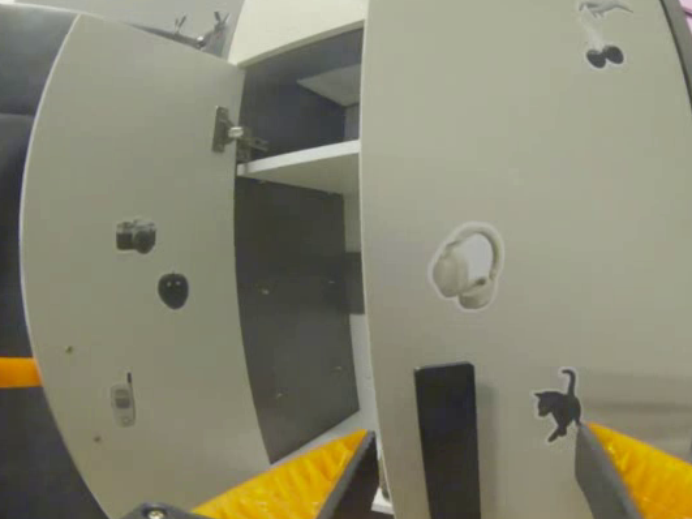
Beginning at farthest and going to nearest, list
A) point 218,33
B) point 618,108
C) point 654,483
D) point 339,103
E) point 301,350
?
point 218,33, point 339,103, point 301,350, point 618,108, point 654,483

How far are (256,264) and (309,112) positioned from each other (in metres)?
0.30

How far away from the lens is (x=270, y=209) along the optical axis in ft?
1.93

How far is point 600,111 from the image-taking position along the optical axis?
20.8 centimetres

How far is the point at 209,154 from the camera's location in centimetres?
47.0

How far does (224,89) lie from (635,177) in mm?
473

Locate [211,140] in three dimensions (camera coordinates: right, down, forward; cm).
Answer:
(-17.0, -15.7, 47.3)

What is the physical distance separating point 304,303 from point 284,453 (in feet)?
0.84

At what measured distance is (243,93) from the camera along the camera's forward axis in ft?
1.70

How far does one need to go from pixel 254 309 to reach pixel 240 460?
0.727 ft

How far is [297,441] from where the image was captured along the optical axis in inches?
22.88

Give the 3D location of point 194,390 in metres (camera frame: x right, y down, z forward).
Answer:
(-0.178, 0.160, 0.432)

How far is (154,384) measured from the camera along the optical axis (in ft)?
1.26

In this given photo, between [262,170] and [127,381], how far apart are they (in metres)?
0.33

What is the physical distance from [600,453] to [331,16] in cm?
53.0

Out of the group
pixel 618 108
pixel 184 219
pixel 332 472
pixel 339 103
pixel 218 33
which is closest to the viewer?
pixel 332 472

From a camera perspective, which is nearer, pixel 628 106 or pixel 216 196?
pixel 628 106

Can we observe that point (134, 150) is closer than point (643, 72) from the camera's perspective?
No

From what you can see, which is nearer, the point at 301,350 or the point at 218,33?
the point at 301,350

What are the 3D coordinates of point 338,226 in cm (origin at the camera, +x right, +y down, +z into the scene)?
(-1.5, -6.6, 74.3)

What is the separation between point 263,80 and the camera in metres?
0.55

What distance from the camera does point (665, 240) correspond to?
0.22m

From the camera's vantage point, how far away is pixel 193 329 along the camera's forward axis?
44.4 cm
